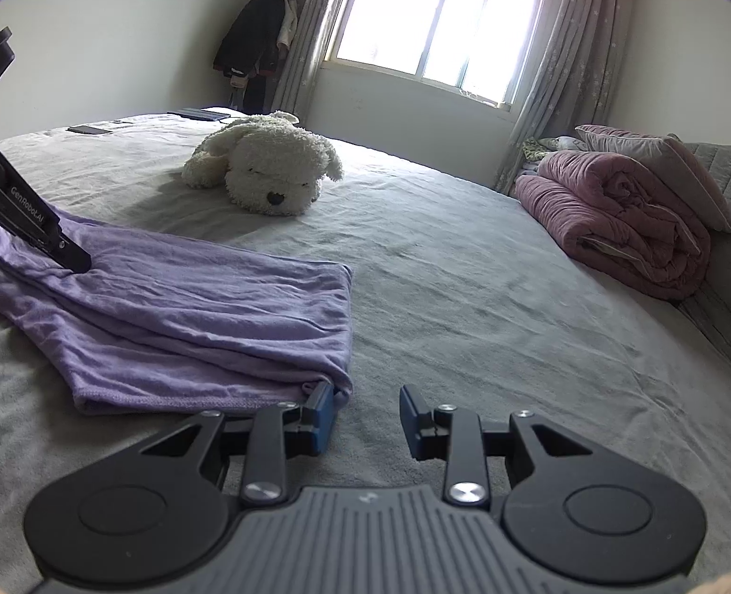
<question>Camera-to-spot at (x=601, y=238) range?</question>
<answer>0.706 m</answer>
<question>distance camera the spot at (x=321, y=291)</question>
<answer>0.265 m</answer>
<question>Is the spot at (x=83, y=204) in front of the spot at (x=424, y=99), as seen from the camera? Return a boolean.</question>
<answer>true</answer>
